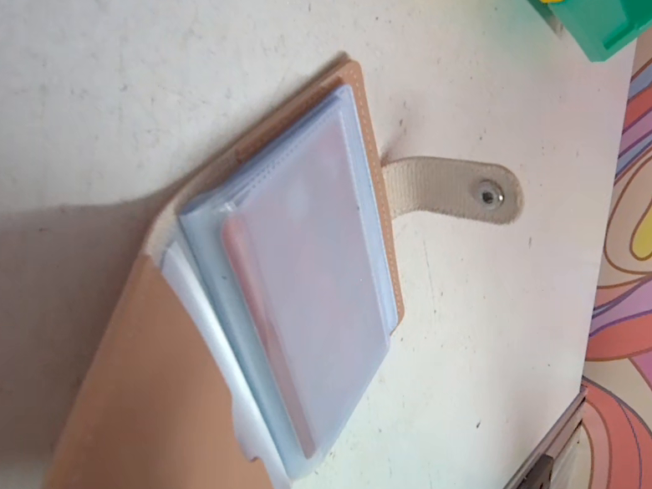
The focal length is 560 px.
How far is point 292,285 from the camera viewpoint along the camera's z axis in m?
0.16

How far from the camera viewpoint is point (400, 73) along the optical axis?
0.681ft

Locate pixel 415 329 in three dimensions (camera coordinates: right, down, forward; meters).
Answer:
(0.042, 0.037, 0.255)

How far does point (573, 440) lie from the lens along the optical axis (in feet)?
2.23

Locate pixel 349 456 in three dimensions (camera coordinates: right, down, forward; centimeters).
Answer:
(1.0, 8.0, 22.3)

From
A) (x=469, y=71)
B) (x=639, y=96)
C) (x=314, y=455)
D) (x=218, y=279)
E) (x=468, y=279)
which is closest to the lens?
(x=218, y=279)

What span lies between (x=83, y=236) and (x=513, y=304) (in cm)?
32.3

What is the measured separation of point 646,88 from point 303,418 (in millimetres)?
682

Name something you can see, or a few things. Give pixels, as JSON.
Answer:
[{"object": "card holder", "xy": [142, 459]}]

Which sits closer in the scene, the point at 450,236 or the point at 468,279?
the point at 450,236

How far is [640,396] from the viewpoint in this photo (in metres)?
0.68

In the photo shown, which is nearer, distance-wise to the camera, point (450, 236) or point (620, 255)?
point (450, 236)

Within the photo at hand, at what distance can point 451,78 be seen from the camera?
24.4 cm

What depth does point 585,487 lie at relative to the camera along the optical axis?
2.367ft

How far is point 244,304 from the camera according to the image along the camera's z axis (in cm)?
14.2

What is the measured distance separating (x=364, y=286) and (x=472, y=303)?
0.14 m

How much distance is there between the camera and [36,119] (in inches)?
4.04

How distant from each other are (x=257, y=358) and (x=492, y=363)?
249 mm
